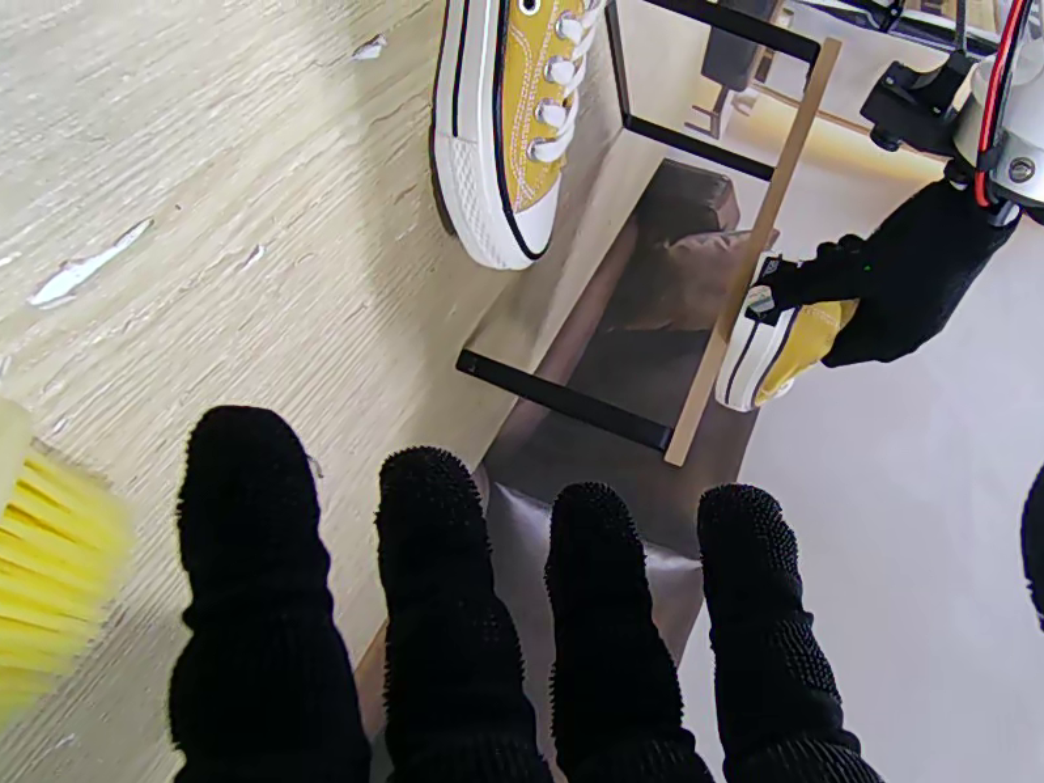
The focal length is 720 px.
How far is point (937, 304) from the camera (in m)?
0.382
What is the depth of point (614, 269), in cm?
75.2
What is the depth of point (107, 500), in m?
0.205
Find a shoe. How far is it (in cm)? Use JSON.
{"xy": [517, 41], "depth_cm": 30.5}
